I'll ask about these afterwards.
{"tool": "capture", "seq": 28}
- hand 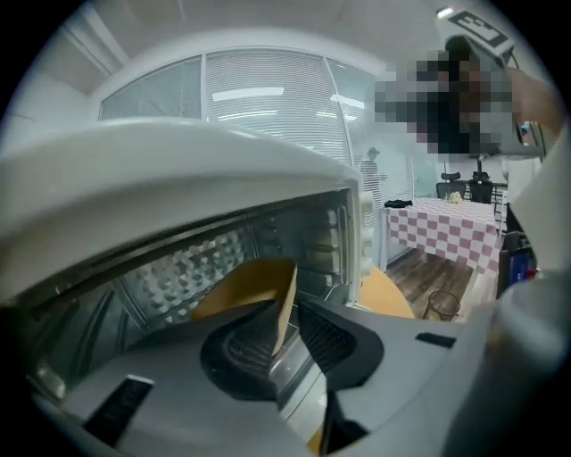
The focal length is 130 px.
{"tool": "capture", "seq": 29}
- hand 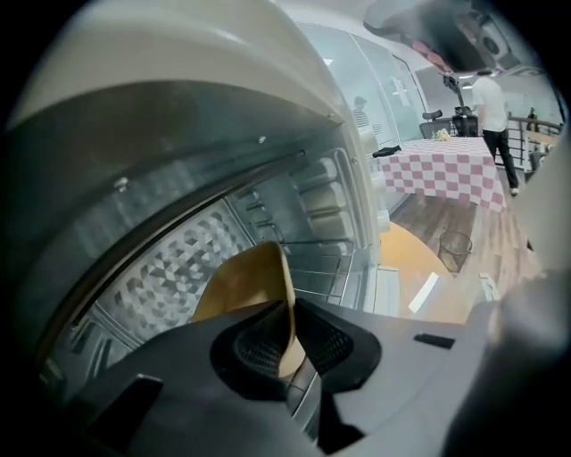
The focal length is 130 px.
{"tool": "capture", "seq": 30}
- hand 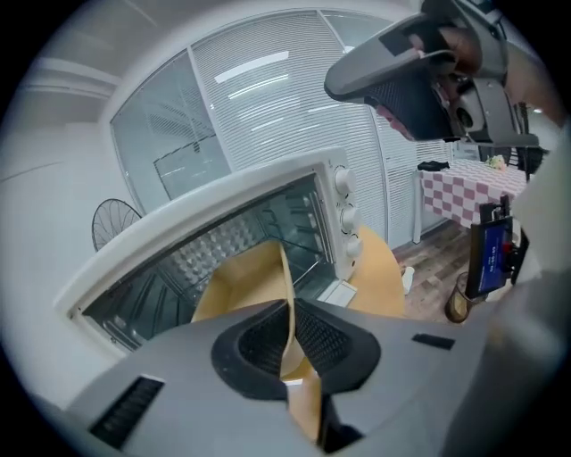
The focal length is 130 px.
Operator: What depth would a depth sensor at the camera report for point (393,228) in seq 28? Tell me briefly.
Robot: 1067 millimetres.
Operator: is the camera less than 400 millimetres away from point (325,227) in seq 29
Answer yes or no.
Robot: Yes
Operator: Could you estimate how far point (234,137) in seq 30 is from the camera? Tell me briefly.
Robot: Close to 738 millimetres.
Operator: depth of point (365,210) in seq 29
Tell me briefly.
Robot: Roughly 154 millimetres.
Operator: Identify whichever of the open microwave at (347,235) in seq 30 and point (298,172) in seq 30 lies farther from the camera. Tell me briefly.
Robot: Probably the open microwave at (347,235) in seq 30.
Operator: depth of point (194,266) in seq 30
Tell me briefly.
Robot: About 292 millimetres from the camera.
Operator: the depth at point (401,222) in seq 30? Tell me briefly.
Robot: Its depth is about 1044 millimetres.
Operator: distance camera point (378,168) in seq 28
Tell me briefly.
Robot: That's 1107 millimetres.
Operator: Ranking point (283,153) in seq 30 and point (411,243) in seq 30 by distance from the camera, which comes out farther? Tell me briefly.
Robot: Point (411,243) in seq 30 is further away.
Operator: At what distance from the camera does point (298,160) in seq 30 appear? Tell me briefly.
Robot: It's about 139 millimetres away.
